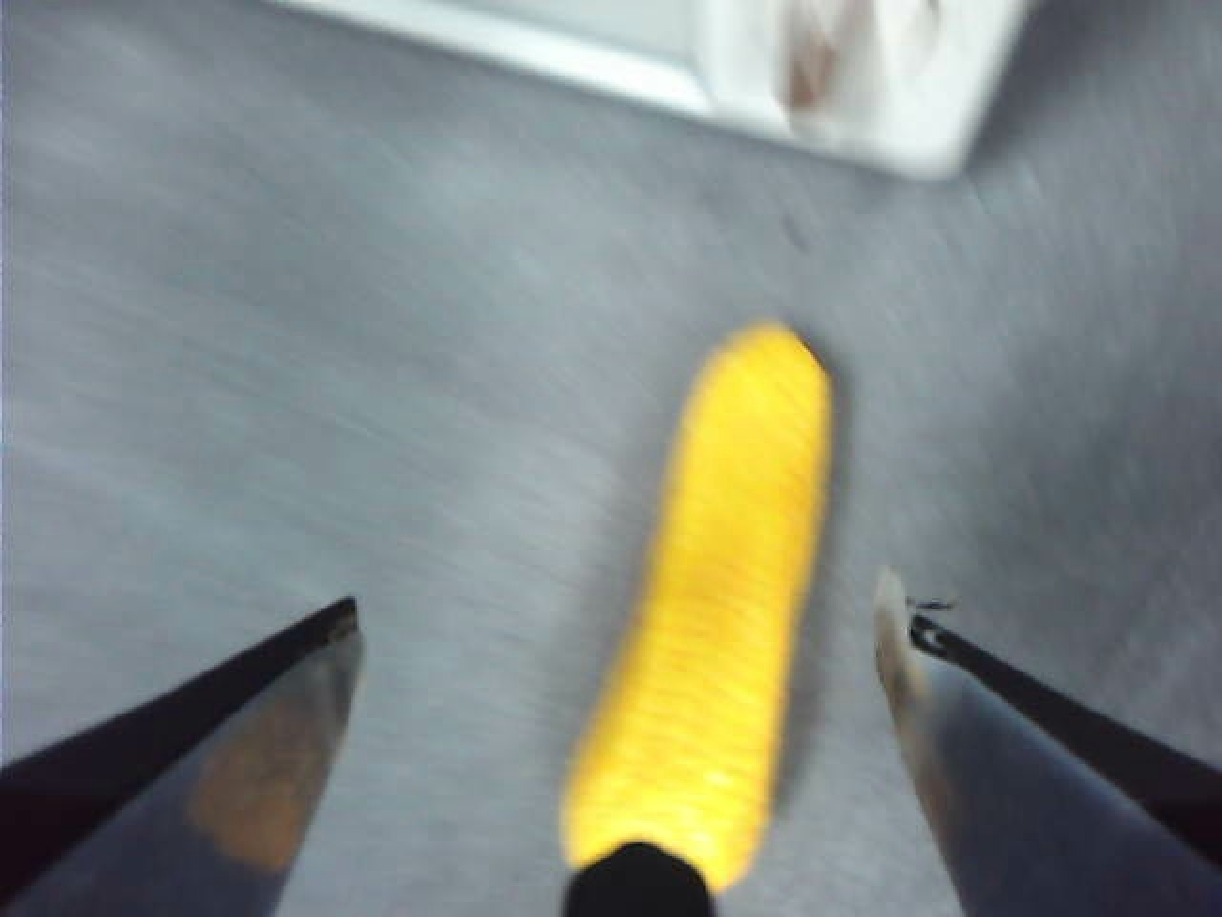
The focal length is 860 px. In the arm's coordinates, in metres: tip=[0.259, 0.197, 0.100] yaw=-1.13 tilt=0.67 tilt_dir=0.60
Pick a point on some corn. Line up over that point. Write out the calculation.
Corn: at (716, 591)
Spot straight below the gripper: (658, 652)
Gap right in the picture ≈ 0.013 m
Gap up in the picture ≈ 0.014 m
Picture right, in the arm's axes = (cos(yaw), sin(yaw)) = (cos(-1.13), sin(-1.13)) = (0.427, -0.904)
Picture up, in the arm's axes = (-sin(yaw), cos(yaw)) = (0.904, 0.427)
Move = gap right × picture right + gap up × picture up = 0.013 × (0.427, -0.904) + 0.014 × (0.904, 0.427) = (0.018, -0.006) m
New position = tip + move = (0.259, 0.197) + (0.018, -0.006) = (0.277, 0.191) m
Distance to move = √(0.018² + (-0.006)²) = 0.019 m
Lined up already (within 0.02 m)? 0.019 < 0.02, so yes
